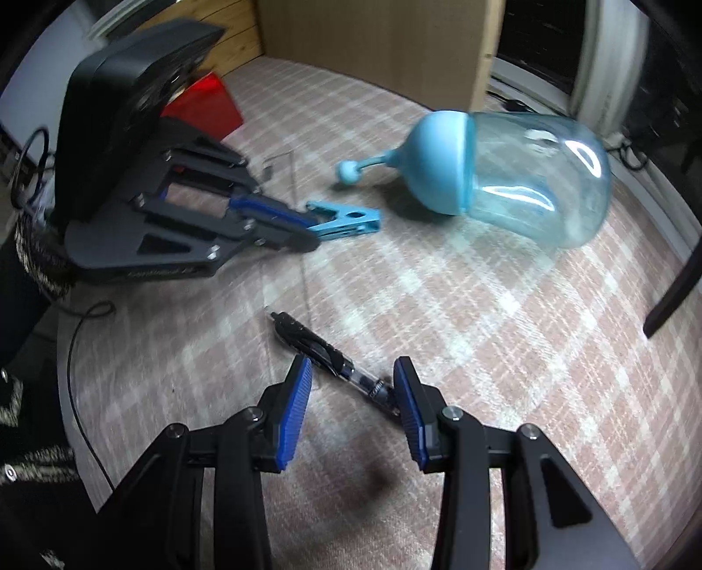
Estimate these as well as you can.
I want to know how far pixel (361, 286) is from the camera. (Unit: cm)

Its depth is about 15.7 centimeters.

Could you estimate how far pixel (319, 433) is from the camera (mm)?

129 millimeters, roughly.

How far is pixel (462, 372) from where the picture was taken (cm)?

Depth: 12.7 centimeters.

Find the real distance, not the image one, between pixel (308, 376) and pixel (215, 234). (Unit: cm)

~8.4 centimeters

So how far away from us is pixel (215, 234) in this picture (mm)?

122 millimeters from the camera.

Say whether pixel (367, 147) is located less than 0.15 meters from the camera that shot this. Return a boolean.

false

